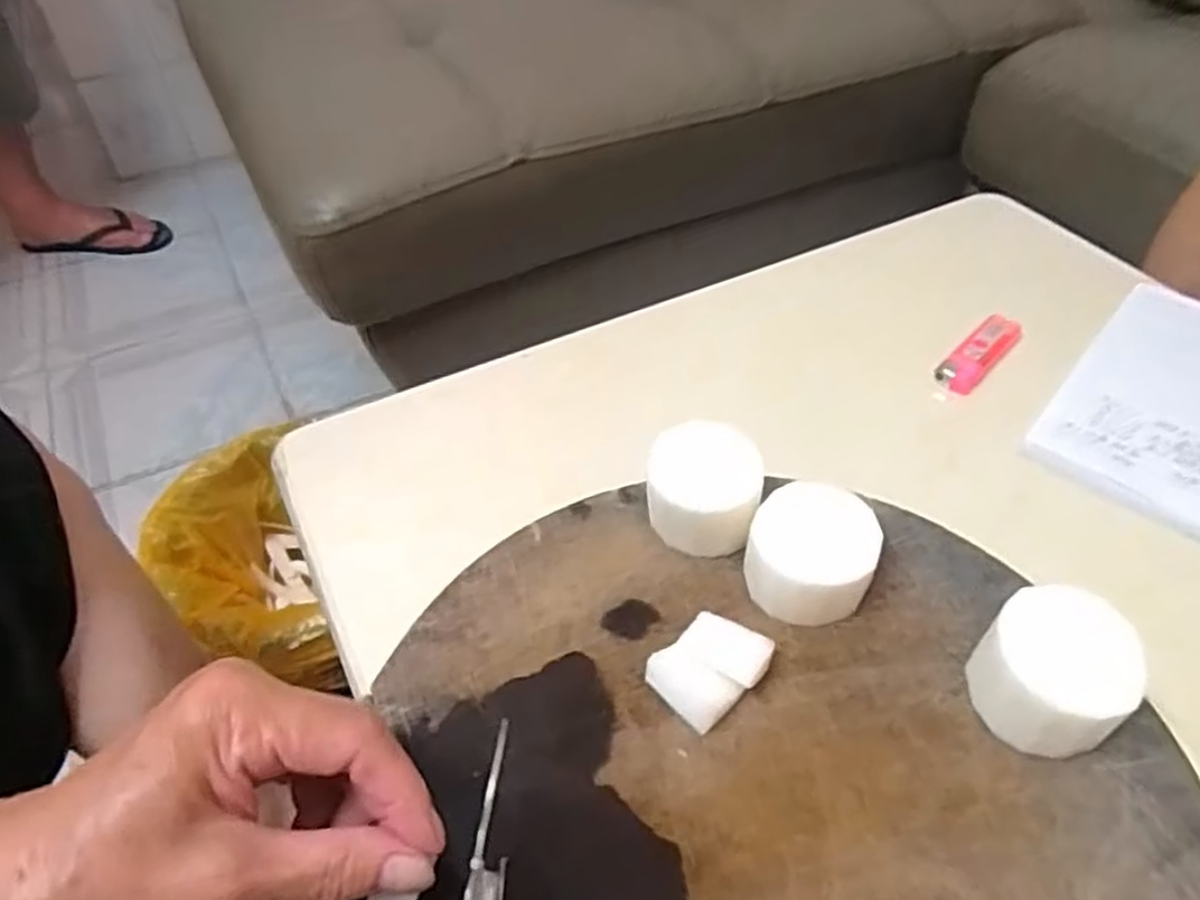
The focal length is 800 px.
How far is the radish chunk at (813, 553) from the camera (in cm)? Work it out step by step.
Opposite edges: (813, 481), (813, 626)
Actual size ≈ 6.1 cm
Size in pixels = 626 − 481 = 145 px
Depth = focal length × actual size / size in pixels = 800 × 6.1 / 145 = 33.7 cm
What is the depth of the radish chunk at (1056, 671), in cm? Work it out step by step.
Opposite edges: (964, 671), (1147, 671)
Actual size ≈ 6.7 cm
Size in pixels = 1147 − 964 = 183 px
Depth = focal length × actual size / size in pixels = 800 × 6.7 / 183 = 29.3 cm
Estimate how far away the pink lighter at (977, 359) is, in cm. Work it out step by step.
Opposite edges: (1012, 320), (945, 388)
Actual size ≈ 6.0 cm
Size in pixels = √((1012 − 945)² + (388 − 320)²) = 95 px
Depth = focal length × actual size / size in pixels = 800 × 6.0 / 95 = 50.5 cm
